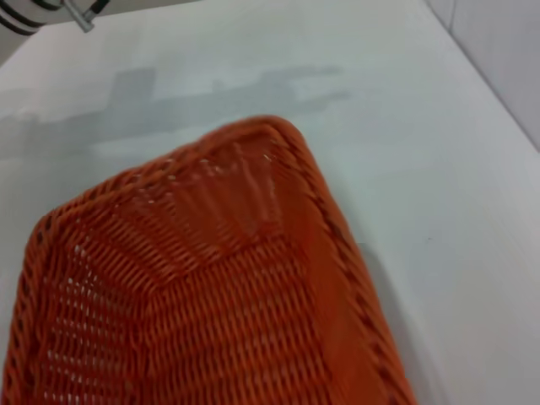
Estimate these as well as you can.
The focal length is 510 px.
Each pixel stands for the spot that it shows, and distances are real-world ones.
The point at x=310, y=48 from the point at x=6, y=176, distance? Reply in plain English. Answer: Just about 0.380 m.
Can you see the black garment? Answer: no
